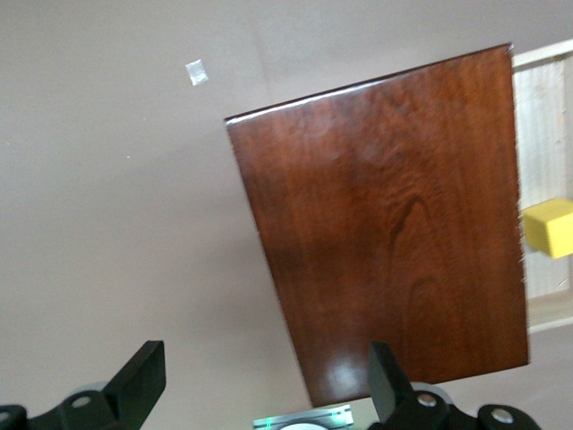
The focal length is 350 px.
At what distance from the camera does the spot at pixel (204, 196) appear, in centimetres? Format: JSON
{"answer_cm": 54.7}
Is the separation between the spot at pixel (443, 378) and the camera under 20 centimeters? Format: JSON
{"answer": false}
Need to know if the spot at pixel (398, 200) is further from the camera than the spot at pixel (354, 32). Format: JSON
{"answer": false}
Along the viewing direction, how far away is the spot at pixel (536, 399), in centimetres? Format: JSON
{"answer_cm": 66.0}
